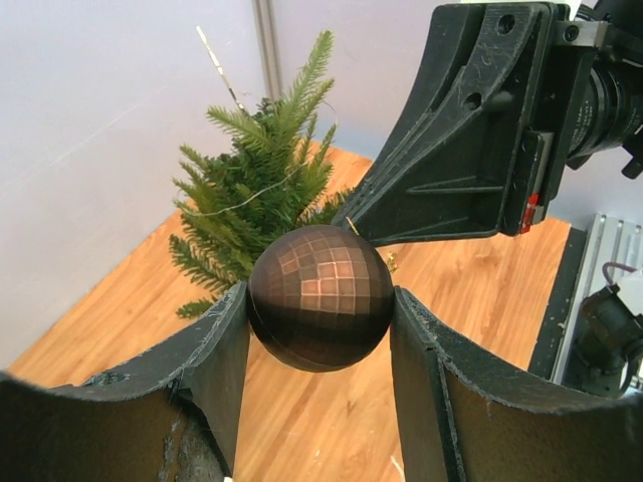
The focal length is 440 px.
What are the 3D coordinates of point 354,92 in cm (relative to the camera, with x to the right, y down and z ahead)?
(6.9, -31.6, 92.8)

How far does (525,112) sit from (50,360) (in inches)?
29.98

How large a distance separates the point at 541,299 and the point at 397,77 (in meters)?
0.489

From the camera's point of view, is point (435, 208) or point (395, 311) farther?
point (435, 208)

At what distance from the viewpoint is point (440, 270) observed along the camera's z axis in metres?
0.759

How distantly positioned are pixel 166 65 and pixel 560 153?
721 mm

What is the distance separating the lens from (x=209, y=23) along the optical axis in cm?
80.2

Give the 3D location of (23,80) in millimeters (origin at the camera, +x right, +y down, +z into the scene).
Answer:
(-389, -209, 565)

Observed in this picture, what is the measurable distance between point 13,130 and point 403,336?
65.3 centimetres

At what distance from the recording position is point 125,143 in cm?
73.3

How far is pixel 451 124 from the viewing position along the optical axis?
183 millimetres

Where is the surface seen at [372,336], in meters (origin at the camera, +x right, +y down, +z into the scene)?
(0.015, 0.028, 0.127)

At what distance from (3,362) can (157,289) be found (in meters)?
0.249

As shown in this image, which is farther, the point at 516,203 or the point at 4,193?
the point at 4,193

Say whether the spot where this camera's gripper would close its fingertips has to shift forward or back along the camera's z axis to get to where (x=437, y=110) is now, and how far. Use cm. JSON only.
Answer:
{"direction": "forward", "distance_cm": 4.5}

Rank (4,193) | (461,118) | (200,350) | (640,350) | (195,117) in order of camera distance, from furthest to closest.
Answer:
(195,117), (4,193), (640,350), (461,118), (200,350)

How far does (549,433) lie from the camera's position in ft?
0.154

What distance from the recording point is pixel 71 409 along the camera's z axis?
0.138 ft

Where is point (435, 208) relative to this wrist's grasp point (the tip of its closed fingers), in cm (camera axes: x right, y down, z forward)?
(5.2, -3.4, 4.9)

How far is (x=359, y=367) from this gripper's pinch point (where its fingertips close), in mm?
535

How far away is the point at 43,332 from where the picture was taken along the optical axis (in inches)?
28.32

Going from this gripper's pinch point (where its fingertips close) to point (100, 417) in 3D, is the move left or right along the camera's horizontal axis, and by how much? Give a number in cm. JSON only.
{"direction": "left", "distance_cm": 2.3}

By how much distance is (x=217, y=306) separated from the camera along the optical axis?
4.73 inches

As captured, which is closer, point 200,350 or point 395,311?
point 200,350

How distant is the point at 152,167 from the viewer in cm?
80.2

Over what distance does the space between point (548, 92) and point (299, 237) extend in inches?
5.42

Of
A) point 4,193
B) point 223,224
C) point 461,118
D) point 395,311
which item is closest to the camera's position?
point 395,311
